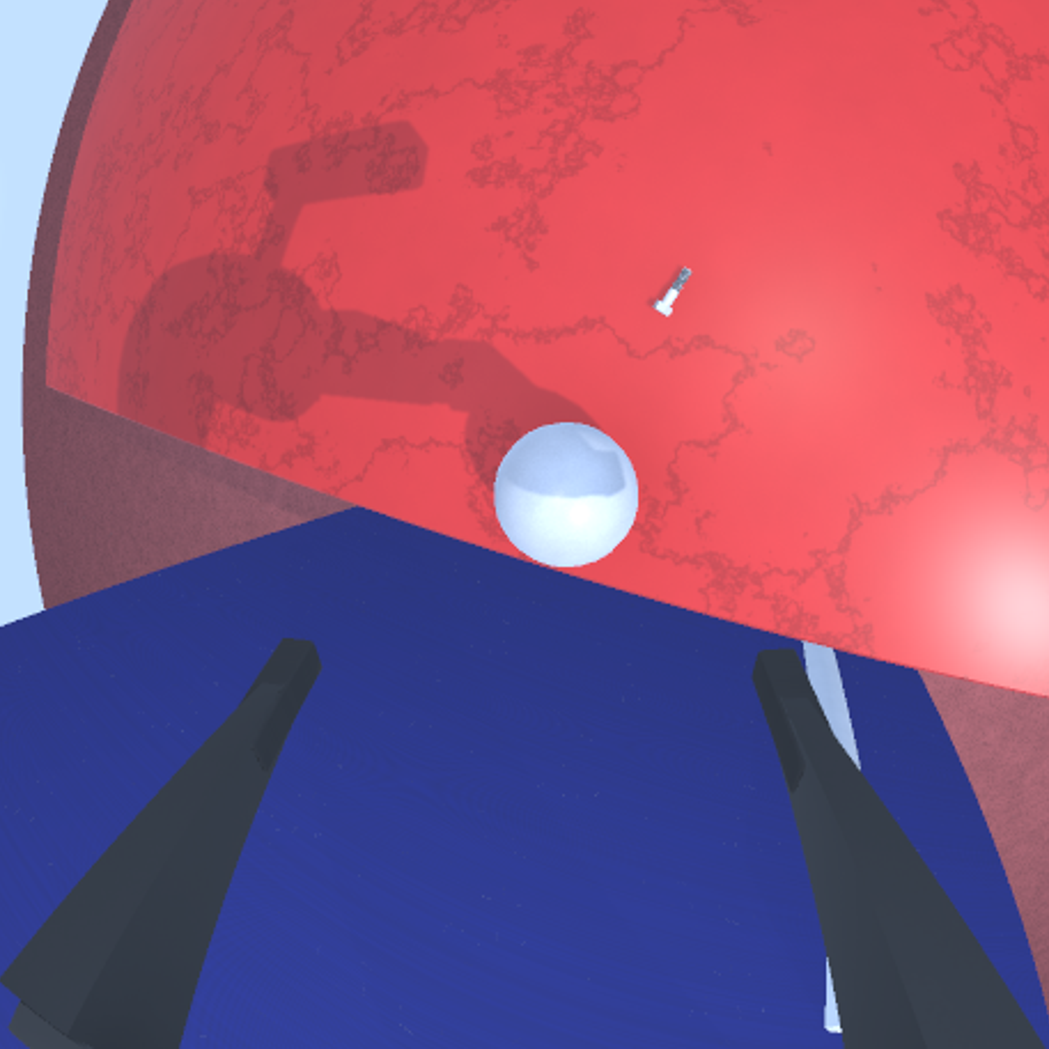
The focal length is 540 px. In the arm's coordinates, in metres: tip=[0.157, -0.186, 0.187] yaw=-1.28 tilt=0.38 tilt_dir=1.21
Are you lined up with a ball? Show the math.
Ball: pixel (565, 494)
Spot straight below the gripper: (644, 530)
Gap right in the picture: about -0.016 m
Gap up in the picture: about 0.024 m
Picture right, in the arm's axes = (cos(yaw), sin(yaw)) = (cos(-1.28), sin(-1.28)) = (0.287, -0.958)
Picture up, in the arm's axes = (-sin(yaw), cos(yaw)) = (0.958, 0.287)
Move = gap right * picture right + gap up * picture up = -0.016 * (0.287, -0.958) + 0.024 * (0.958, 0.287) = (0.018, 0.022) m
Target = tip + move = (0.157, -0.186) + (0.018, 0.022) = (0.175, -0.164) m
Length of the move = sqrt(0.018^2 + 0.022^2) = 0.028 m
Lined up (within 0.02 m)? 0.028 >= 0.02, so no
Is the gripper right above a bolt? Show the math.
Bolt: pixel (671, 294)
Spot straight below the gripper: (644, 530)
Gap right in the picture: about 0.010 m
Gap up in the picture: about 0.094 m
Picture right, in the arm's axes = (cos(yaw), sin(yaw)) = (cos(-1.28), sin(-1.28)) = (0.287, -0.958)
Picture up, in the arm's axes = (-sin(yaw), cos(yaw)) = (0.958, 0.287)
Move = gap right * picture right + gap up * picture up = 0.010 * (0.287, -0.958) + 0.094 * (0.958, 0.287) = (0.093, 0.017) m
Target = tip + move = (0.157, -0.186) + (0.093, 0.017) = (0.250, -0.169) m
Length of the move = sqrt(0.093^2 + 0.017^2) = 0.095 m
Lined up (within 0.02 m)? 0.095 >= 0.02, so no
